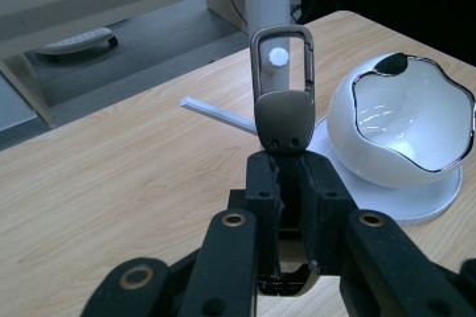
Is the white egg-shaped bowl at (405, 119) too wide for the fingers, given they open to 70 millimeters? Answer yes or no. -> yes
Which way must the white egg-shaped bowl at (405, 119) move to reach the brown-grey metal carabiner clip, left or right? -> left
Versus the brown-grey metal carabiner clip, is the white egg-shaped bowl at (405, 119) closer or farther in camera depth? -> farther
